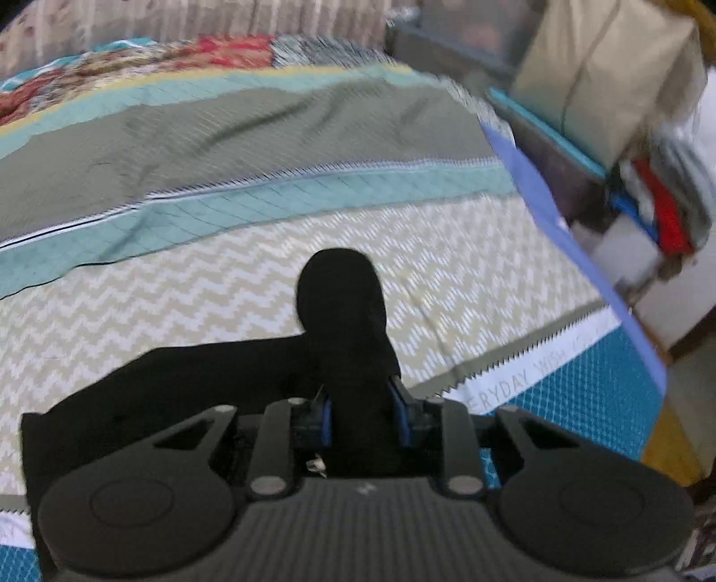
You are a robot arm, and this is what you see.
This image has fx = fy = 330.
Operator: Between the point at (348,159) and the point at (262,227), what's closest to the camera?
Robot: point at (262,227)
Operator: Does the point at (480,33) fall at a range of less than 0.3 meters from the camera?
Robot: No.
Operator: Depth to the point at (581,97), please. (in metres) Round it. Just the number.
Robot: 0.46
Operator: Depth check: which is nearer the camera, the point at (279,310) or the point at (522,544)?
Robot: point at (522,544)
Operator: How far away from the viewer does the point at (506,423) sit in metres? Round it. Just the number.
Robot: 0.08
Operator: Can you measure the point at (279,310) to the point at (348,159) in metres? Round it. Just the number.
Robot: 0.28
